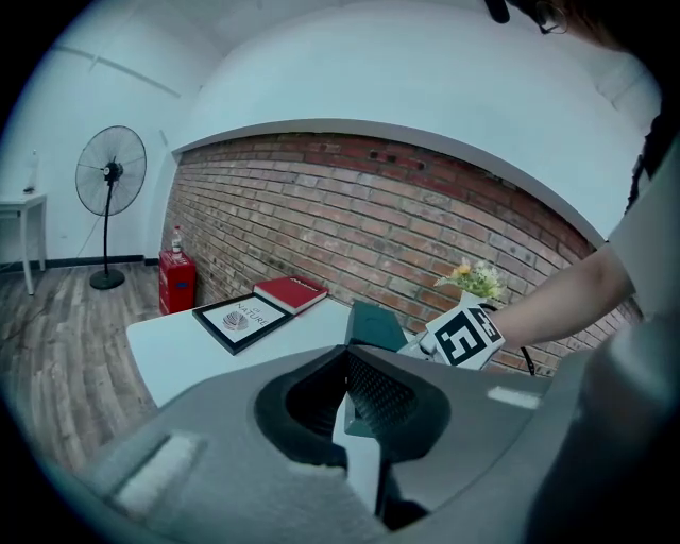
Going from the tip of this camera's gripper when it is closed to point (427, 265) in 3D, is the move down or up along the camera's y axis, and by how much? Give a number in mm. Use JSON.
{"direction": "up", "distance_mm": 69}

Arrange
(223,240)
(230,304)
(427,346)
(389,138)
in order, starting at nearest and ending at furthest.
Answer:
1. (427,346)
2. (230,304)
3. (389,138)
4. (223,240)

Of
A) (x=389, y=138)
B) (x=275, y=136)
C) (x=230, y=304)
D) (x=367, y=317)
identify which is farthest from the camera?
(x=275, y=136)

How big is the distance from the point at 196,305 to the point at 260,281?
2.991 feet

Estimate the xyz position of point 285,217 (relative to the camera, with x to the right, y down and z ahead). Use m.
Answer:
(-0.270, -0.247, 0.717)

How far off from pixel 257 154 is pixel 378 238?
0.86 m

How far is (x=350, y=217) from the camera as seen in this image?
62.3 centimetres

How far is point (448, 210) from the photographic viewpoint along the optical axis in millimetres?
507

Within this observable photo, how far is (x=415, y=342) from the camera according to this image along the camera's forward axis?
0.749 feet

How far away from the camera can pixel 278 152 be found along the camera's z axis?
2.341ft

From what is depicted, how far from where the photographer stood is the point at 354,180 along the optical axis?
60.7 cm

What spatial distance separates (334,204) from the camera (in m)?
0.64

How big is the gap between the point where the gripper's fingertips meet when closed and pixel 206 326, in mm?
323

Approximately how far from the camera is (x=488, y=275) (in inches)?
13.89

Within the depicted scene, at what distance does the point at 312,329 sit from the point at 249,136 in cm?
121.8

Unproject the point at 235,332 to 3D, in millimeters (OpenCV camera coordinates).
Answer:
(-220, 130, 283)

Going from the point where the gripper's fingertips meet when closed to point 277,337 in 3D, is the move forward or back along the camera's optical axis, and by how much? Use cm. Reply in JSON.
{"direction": "forward", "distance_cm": 22.5}

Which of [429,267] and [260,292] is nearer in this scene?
[260,292]

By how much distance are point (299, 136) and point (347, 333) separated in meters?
0.92

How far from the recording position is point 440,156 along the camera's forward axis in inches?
19.39

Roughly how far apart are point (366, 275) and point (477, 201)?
0.52m

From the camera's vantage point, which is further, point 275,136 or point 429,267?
point 275,136

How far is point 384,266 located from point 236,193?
3.118ft

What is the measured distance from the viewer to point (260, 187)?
0.76m

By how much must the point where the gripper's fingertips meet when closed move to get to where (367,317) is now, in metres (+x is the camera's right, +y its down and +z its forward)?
(0.063, 0.084, 0.335)

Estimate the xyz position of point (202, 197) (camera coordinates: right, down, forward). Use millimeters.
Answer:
(-1101, -570, 963)

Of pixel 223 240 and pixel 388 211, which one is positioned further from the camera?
pixel 223 240
